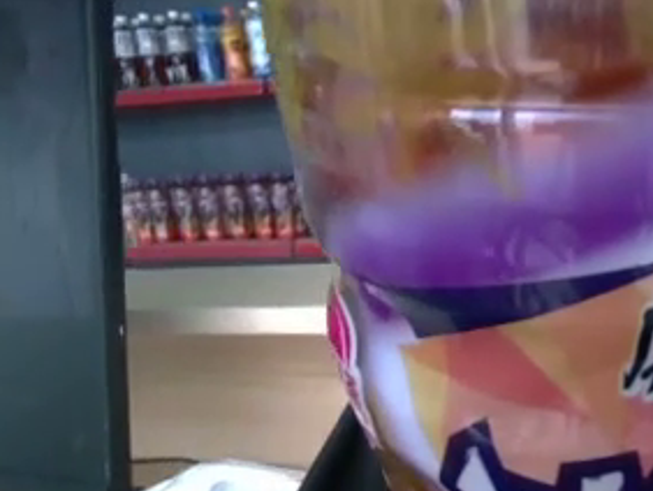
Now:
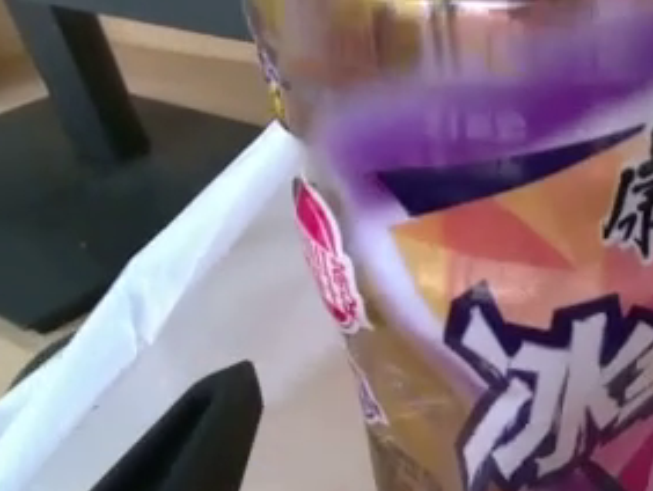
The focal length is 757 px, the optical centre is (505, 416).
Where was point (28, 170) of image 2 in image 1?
out of view
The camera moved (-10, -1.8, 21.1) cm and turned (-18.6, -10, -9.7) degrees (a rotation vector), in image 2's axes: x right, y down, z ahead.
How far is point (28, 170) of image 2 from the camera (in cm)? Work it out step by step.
Same point in image 1: out of view, so can't triangulate
Depth ≈ 34.6 cm
